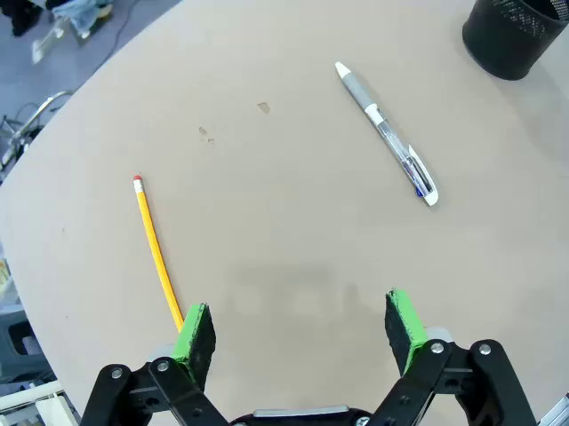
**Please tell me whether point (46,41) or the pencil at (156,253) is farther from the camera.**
Point (46,41)

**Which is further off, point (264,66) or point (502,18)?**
Point (264,66)

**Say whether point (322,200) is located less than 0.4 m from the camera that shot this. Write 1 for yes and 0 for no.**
1

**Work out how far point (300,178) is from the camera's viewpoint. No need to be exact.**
0.25 m

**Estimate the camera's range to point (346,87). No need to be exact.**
0.26 m

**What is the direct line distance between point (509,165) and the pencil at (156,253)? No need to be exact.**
0.32 m

